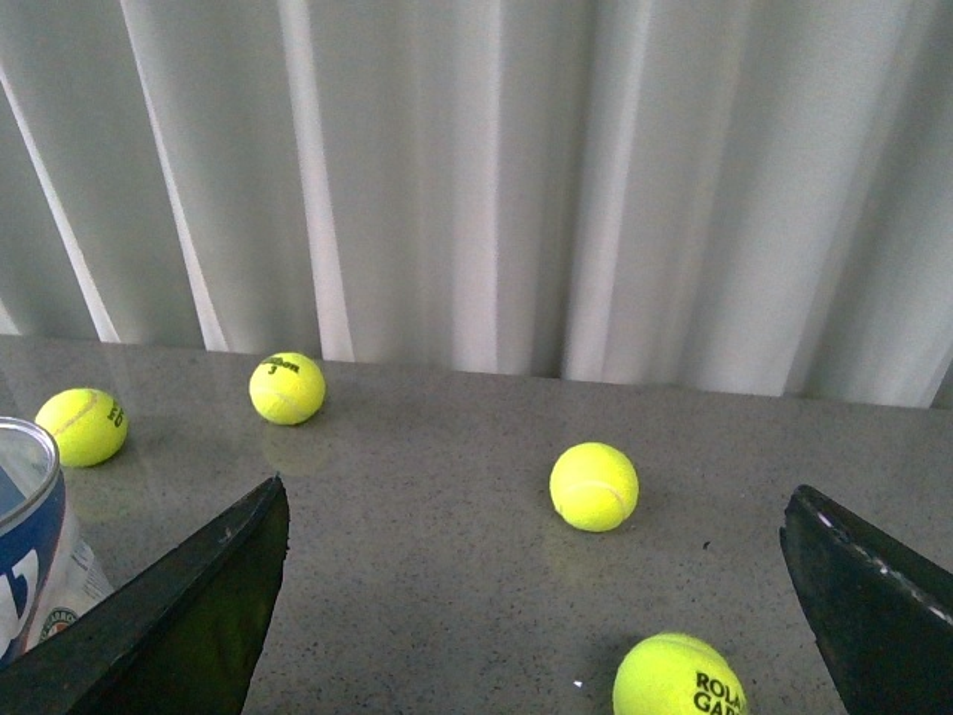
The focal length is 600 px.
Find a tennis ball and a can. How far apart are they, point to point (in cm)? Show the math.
Tennis ball: pixel (593, 480), depth ≈ 44.5 cm
Can: pixel (45, 554), depth ≈ 22.4 cm
Gap across the image ≈ 25.2 cm
Depth gap = 44.5 - 22.4 = 22.1 cm
Distance = sqrt(gap across the image^2 + depth gap^2) = sqrt(25.2^2 + 22.1^2) = 33.5 cm
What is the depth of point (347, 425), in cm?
58.5
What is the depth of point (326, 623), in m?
0.393
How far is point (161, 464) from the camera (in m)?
0.528
